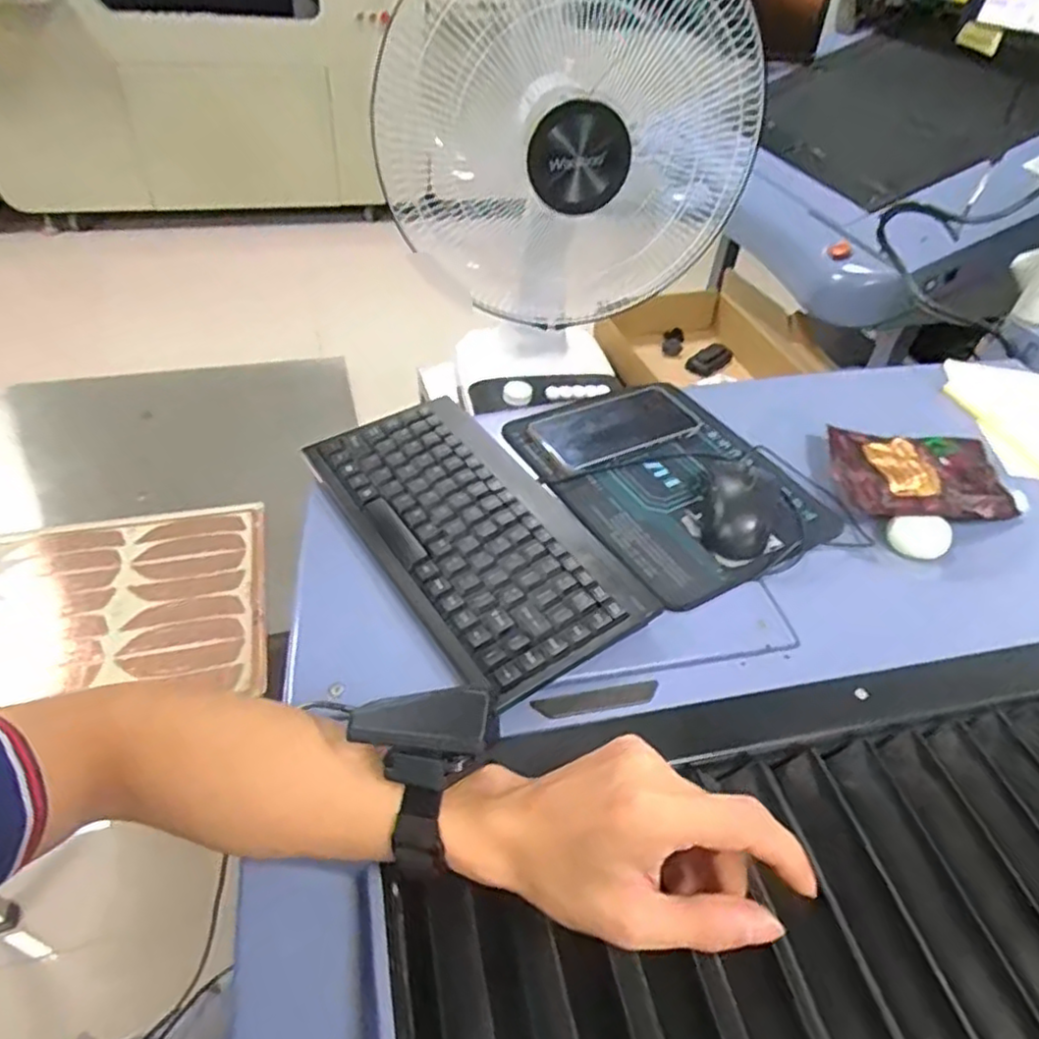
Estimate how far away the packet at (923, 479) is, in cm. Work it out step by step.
Edge pixels: (832, 473), (1007, 488)
Real span across the view ≈ 16.8 cm
Span in the image = √((1007 - 832)² + (488 - 473)²) = 176 px
Focal length ≈ 670 px
Distance = focal length × real span / span in the image = 670 × 16.8 / 176 = 64.0 cm
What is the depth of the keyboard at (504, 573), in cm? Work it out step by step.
Edge pixels: (393, 413), (577, 666)
Real span across the view ≈ 24.5 cm
Span in the image = √((577 - 393)² + (666 - 413)²) = 313 px
Distance = focal length × real span / span in the image = 670 × 24.5 / 313 = 52.4 cm
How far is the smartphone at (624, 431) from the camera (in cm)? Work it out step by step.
Edge pixels: (543, 449), (681, 401)
Real span across the view ≈ 14.0 cm
Span in the image = √((681 - 543)² + (449 - 401)²) = 146 px
Distance = focal length × real span / span in the image = 670 × 14.0 / 146 = 64.2 cm
